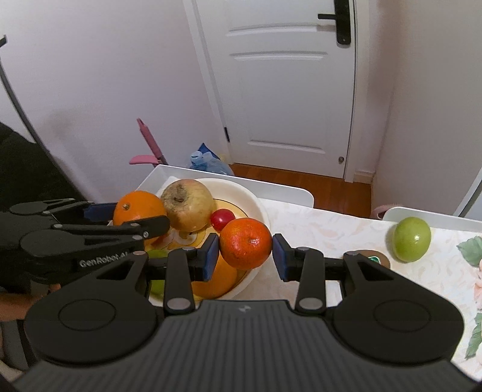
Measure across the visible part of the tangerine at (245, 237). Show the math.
Actual span: about 3.4 cm
Endpoints: (245, 217), (245, 270)
Span in pixels = 270 - 217 = 53 px
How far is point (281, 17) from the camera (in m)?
0.806
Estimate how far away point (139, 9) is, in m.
0.657
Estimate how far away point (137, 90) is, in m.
0.802
